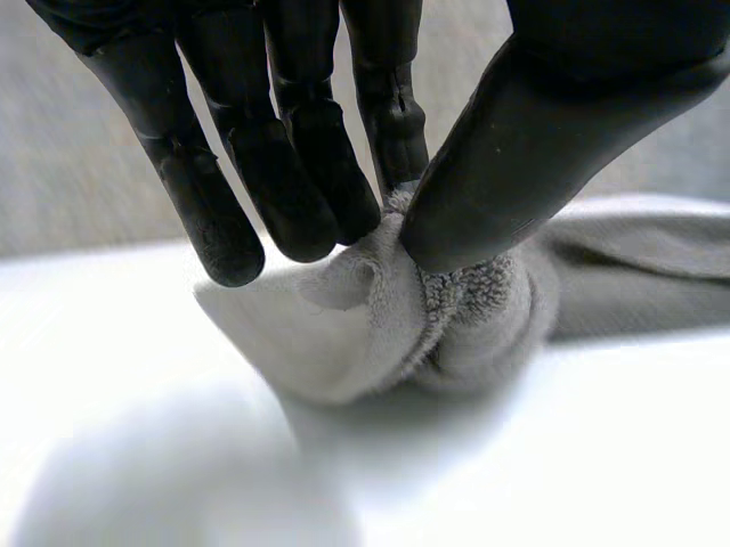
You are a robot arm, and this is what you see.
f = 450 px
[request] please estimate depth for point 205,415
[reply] 0.224 meters
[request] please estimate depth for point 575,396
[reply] 0.228 meters
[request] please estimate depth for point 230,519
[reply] 0.165 meters
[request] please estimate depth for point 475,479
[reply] 0.179 meters
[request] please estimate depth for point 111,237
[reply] 0.562 meters
